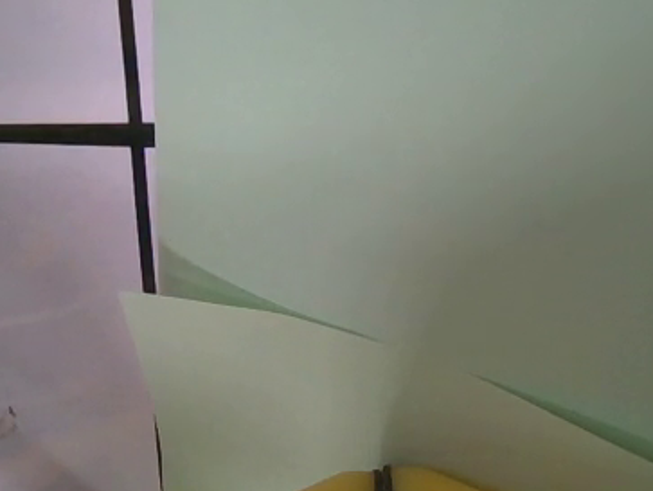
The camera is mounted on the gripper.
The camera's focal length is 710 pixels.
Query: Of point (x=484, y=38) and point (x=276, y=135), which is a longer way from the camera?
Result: point (x=276, y=135)
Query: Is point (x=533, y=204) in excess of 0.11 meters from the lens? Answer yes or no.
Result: no
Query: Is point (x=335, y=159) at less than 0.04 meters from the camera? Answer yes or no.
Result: no
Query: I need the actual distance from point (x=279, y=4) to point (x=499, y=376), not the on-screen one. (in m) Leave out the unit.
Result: 0.06
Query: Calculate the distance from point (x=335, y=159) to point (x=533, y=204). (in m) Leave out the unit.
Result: 0.03
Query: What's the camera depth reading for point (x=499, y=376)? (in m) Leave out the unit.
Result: 0.08
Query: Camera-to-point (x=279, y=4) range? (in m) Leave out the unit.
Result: 0.09
